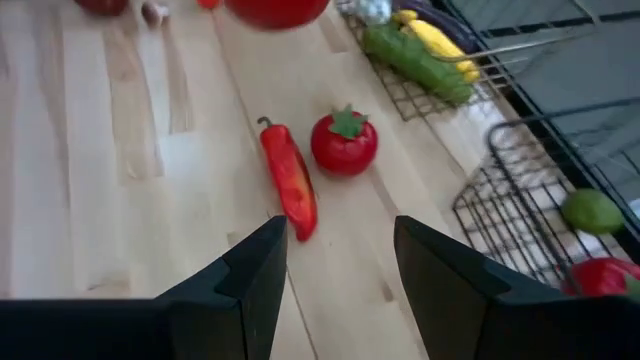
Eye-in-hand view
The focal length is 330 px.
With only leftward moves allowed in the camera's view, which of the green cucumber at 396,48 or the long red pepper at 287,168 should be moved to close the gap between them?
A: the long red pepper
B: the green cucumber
B
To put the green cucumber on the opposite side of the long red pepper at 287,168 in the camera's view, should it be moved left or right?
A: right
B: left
B
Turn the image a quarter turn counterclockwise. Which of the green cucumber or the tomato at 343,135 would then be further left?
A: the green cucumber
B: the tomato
A
